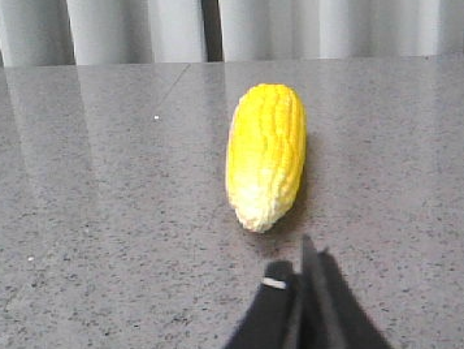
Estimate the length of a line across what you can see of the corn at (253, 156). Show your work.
Actual size ≈ 4.6 cm
Edge pixels: (226, 155), (304, 160)
Apparent size = √((304 - 226)² + (160 - 155)²) = 78 px
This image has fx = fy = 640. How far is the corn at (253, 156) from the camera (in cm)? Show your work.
Depth = focal length × actual size / apparent size = 640 × 4.6 / 78 = 37.7 cm
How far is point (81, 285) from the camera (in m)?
0.32
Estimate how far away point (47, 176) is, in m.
0.45
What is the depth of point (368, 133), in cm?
50.2
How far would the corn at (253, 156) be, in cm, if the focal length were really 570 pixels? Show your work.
Depth = focal length × actual size / apparent size = 570 × 4.6 / 78 = 33.6 cm
